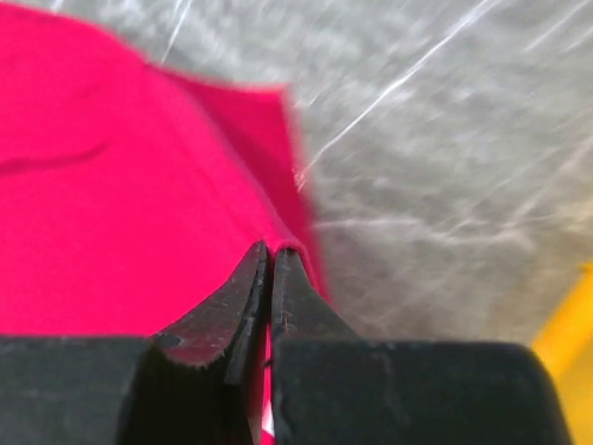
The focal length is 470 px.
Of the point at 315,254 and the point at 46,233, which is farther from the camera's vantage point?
the point at 46,233

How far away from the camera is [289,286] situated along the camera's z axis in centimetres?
10.6

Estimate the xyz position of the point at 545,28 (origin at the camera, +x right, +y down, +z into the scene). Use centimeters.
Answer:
(16.3, -12.7, 30.1)

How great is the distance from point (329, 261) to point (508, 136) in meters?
0.142

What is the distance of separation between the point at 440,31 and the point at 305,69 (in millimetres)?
95

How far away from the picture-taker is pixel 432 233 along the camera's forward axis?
307 mm

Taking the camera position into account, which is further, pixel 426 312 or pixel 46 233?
pixel 46 233

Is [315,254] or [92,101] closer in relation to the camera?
[315,254]

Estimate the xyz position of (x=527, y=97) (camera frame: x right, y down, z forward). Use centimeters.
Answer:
(15.0, -8.1, 30.1)

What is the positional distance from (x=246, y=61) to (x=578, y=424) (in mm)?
316

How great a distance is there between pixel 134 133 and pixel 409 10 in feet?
0.700

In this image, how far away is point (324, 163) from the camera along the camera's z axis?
32.2cm

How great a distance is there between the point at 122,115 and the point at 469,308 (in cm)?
27.4

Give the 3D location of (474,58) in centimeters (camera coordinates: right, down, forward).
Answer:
(11.8, -10.9, 30.8)

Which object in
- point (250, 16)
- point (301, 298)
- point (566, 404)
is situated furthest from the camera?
point (250, 16)

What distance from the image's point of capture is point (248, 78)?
1.095ft

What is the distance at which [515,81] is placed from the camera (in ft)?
0.992

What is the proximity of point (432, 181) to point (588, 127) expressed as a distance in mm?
102

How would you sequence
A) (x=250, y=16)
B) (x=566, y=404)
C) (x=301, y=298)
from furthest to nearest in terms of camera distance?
(x=250, y=16)
(x=566, y=404)
(x=301, y=298)

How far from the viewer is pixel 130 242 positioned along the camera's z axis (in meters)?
0.332

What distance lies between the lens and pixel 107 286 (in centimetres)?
33.2

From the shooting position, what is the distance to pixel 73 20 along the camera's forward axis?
1.179 feet

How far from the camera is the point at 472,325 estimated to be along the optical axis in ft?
0.986
